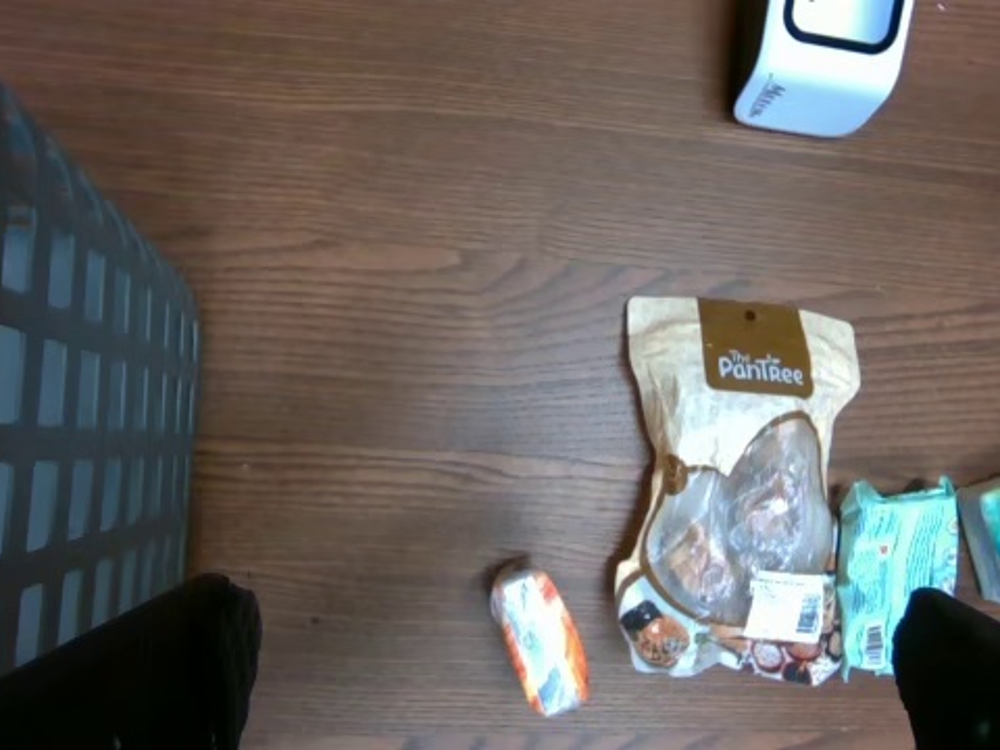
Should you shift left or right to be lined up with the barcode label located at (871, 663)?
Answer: right
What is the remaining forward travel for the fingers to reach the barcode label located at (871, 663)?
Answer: 221 millimeters
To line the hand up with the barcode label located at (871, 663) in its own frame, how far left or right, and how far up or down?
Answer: 183 millimeters right, 265 millimeters down
